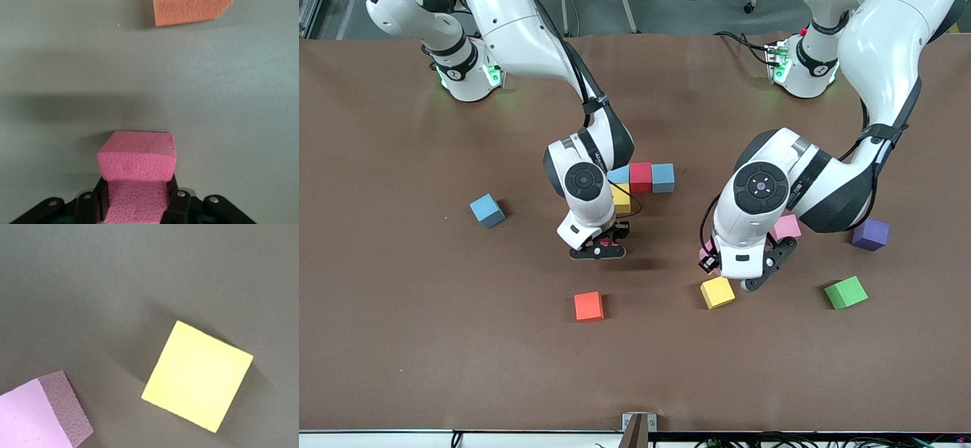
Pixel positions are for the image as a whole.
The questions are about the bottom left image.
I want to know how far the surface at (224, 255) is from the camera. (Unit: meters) 0.358
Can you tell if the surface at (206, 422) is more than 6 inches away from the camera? yes
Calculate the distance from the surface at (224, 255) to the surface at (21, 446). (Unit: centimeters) 22.2
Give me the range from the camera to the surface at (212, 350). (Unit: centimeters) 29.8
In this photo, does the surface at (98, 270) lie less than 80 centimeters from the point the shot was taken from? yes
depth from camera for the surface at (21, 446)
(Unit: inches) 12.4
